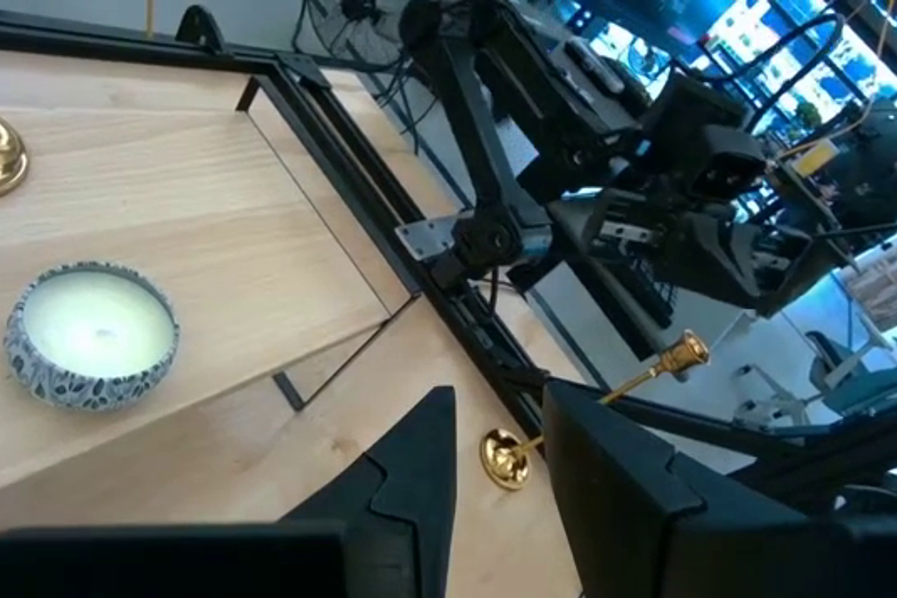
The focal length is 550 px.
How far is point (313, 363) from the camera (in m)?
0.504
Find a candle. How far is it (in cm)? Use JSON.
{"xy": [91, 343], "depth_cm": 22.0}
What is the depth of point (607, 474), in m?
0.073
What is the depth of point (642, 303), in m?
0.864
